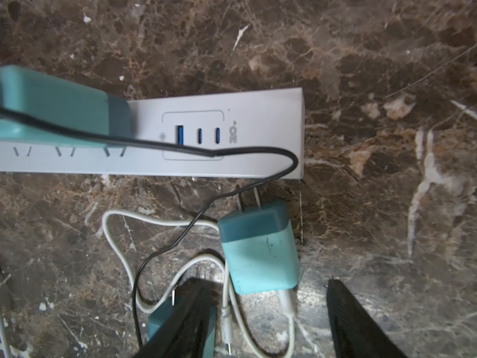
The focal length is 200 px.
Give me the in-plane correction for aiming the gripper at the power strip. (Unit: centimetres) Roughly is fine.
left 3; up 6
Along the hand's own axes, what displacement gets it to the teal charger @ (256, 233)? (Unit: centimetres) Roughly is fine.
left 1; up 1; forward 3
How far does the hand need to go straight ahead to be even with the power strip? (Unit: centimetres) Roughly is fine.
5
